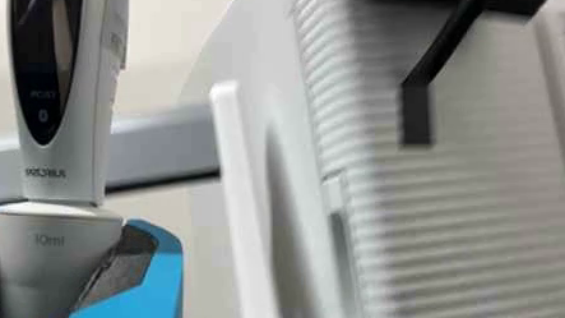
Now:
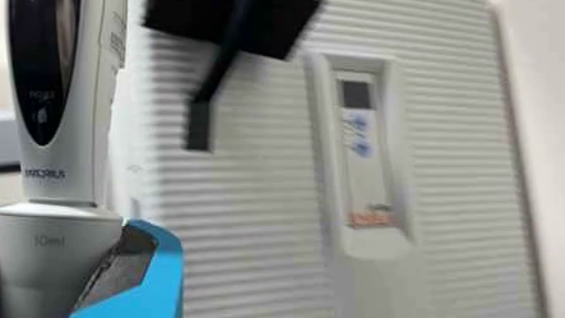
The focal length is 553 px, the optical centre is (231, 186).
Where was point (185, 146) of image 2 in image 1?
[402, 143]
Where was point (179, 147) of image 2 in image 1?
[395, 145]
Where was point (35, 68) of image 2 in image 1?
on the gripper
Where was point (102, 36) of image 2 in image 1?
moved
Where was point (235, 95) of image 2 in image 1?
[455, 72]
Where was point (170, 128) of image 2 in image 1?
[382, 121]
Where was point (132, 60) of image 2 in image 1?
[322, 41]
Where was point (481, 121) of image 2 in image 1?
out of view
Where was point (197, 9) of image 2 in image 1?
out of view
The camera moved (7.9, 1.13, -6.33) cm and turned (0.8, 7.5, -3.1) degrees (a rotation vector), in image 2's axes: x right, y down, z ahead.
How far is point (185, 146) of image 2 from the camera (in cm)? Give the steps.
Same point in image 1: (402, 143)
Lens distortion: small
With the camera's turn undone = (402, 143) rotated by (-0.8, -7.5, 3.1) degrees = (327, 159)
Disparity in x = 327 - 185 = 142 px
Pixels from centre = 327 - 231 = 96 px
Depth = (focal length * move right - pixels from centre * move ahead) / disparity = (553 * 7.9 - 96 * (-6.33)) / 142 = (4368.7 - (-607.68)) / 142 = 4976.38 / 142 = 35.0 cm
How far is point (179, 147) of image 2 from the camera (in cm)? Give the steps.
Same point in image 1: (395, 145)
Lens distortion: small
With the camera's turn undone = (395, 145) rotated by (-0.8, -7.5, 3.1) degrees = (320, 161)
Disparity in x = 320 - 179 = 141 px
Pixels from centre = 320 - 231 = 89 px
Depth = (focal length * move right - pixels from centre * move ahead) / disparity = (553 * 7.9 - 89 * (-6.33)) / 141 = (4368.7 - (-563.37)) / 141 = 4932.07 / 141 = 35.0 cm
